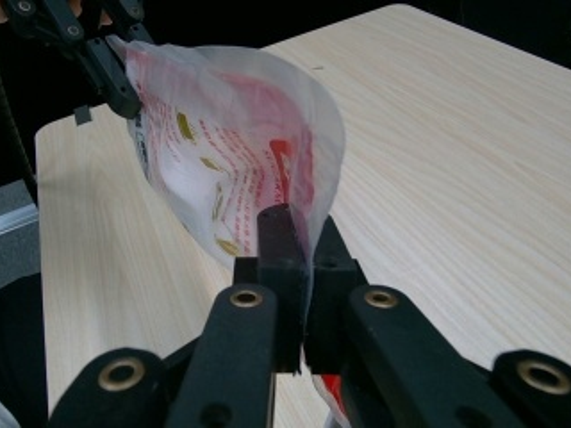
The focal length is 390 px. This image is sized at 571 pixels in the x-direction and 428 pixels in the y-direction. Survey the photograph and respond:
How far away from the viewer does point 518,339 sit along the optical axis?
10.22 inches

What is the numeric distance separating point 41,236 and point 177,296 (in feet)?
0.554

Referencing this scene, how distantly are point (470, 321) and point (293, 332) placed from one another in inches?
9.03

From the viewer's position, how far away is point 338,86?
48.6 centimetres

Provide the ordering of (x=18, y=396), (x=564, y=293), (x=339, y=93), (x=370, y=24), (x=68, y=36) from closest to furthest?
1. (x=68, y=36)
2. (x=564, y=293)
3. (x=18, y=396)
4. (x=339, y=93)
5. (x=370, y=24)

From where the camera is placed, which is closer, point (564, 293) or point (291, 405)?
point (291, 405)

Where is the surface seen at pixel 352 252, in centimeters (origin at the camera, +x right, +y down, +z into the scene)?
(5.3, 3.1, 31.6)

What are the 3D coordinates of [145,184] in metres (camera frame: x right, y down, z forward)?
(-0.147, -0.031, 0.397)

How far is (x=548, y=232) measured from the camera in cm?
31.3

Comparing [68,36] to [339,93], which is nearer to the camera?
[68,36]

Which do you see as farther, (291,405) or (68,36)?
(291,405)

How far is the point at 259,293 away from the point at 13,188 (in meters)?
1.600

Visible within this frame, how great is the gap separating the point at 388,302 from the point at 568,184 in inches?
13.90

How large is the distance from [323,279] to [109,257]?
30.5 cm

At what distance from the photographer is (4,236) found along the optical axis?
1.199 meters

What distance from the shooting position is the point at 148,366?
0.185 feet

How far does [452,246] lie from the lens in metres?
0.312

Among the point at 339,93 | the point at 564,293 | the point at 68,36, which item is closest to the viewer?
the point at 68,36

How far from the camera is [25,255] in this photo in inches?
44.70

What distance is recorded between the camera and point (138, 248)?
0.340m

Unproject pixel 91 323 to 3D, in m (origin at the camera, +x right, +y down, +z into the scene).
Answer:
(-0.151, 0.086, 0.292)

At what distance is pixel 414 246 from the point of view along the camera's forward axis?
0.315 meters

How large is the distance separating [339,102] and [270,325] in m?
0.430
